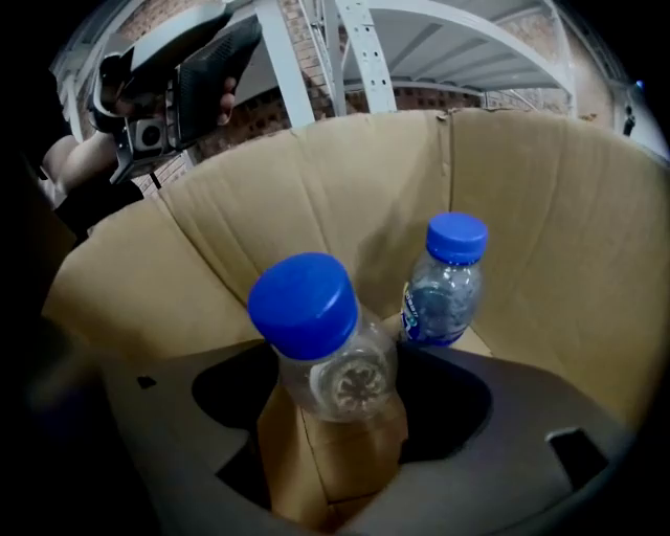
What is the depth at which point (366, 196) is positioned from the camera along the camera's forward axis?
16.0 centimetres

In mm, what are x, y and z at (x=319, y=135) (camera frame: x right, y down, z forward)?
(-14, -117, 121)

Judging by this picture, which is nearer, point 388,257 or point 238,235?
point 238,235

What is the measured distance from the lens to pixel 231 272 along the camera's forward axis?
152 millimetres

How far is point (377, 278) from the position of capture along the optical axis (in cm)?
21.4

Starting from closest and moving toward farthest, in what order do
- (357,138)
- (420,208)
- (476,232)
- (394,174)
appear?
(476,232)
(357,138)
(394,174)
(420,208)

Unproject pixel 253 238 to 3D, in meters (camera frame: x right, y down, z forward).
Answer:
(-0.079, -0.025, 0.144)

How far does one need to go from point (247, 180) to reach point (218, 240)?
64 millimetres

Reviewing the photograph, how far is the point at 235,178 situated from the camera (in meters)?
0.117

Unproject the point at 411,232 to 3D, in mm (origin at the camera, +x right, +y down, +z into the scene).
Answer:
(104, -41, 198)

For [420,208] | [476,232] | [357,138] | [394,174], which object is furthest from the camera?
[420,208]

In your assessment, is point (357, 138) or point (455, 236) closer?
point (455, 236)

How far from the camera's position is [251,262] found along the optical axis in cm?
15.4

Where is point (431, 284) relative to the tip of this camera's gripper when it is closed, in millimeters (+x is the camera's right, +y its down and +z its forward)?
(88, -36, 12)

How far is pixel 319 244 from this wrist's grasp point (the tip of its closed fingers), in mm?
96

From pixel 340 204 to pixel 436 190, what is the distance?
0.138m

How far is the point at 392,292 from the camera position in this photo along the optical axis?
0.779 ft

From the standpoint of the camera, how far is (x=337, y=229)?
6.56 inches

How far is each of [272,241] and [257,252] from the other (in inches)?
0.81

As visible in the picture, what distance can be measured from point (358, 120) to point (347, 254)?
14.3 centimetres

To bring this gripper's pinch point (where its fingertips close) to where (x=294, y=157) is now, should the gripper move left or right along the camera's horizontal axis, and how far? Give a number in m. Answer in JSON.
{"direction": "left", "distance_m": 0.029}

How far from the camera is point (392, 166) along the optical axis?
0.152m

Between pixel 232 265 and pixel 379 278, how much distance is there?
0.183 meters

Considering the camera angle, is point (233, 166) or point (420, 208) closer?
point (233, 166)

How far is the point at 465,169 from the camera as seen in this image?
0.149 metres

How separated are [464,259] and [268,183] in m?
0.173
